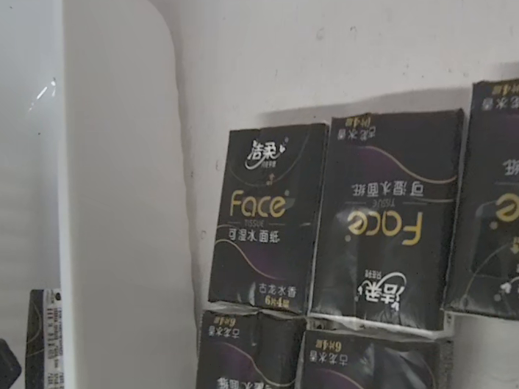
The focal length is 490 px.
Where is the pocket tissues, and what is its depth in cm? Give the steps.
Position in the image: (260, 219)
Edges: (257, 308), (277, 126)
Size in pixels = √((277 - 257)² + (308 - 126)²) = 183 px
True size ≈ 5.9 cm
Depth = focal length · true size / size in pixels = 490 · 5.9 / 183 = 15.8 cm
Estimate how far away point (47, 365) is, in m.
0.203
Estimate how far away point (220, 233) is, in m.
0.180
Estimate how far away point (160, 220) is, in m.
0.194
